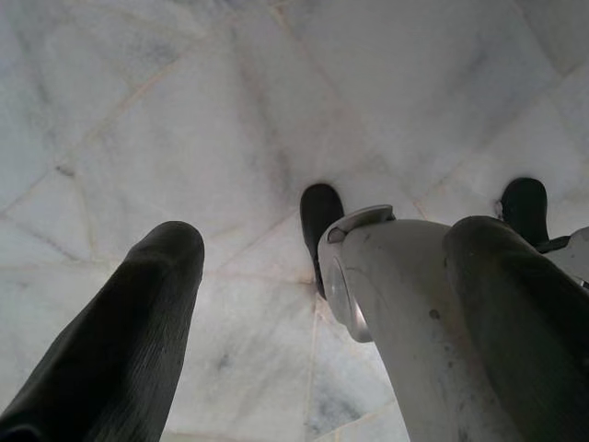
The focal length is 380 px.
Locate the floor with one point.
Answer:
(185,110)

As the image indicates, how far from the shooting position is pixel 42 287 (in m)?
0.617

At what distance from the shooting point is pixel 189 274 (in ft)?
0.282

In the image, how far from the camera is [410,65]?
0.563 m

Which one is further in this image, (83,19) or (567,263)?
(83,19)

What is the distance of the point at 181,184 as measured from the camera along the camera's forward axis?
0.589 m

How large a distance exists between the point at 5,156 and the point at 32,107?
92mm

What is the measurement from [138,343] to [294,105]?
545 mm

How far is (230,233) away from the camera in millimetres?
599

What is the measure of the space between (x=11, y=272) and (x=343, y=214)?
55.9cm

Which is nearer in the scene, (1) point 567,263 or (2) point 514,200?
(1) point 567,263

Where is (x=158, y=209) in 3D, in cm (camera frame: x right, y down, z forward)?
(-22.3, -1.5, 59.6)

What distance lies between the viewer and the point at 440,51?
1.846 ft

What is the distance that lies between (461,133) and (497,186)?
10.3cm

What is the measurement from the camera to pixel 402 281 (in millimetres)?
147

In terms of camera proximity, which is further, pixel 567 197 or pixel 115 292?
pixel 567 197

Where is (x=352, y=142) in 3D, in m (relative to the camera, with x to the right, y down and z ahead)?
(0.085, -0.119, 0.576)

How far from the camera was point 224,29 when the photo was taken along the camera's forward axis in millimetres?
560
